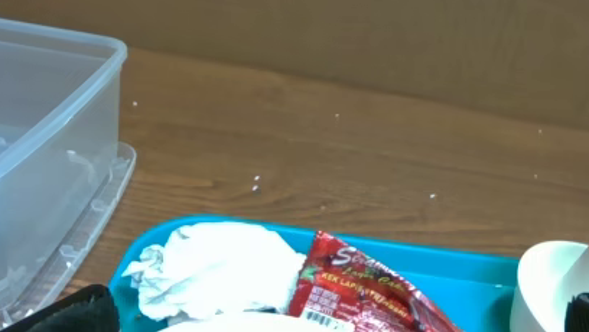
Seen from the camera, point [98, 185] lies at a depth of 37.4 cm.
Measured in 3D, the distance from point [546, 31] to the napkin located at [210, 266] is 49.6 cm.
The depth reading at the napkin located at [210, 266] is 27.9 cm.
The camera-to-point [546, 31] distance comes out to 54.0 cm.
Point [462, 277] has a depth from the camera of 33.9 cm.
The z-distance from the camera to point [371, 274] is 28.0 cm.
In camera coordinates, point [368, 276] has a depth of 28.1 cm.
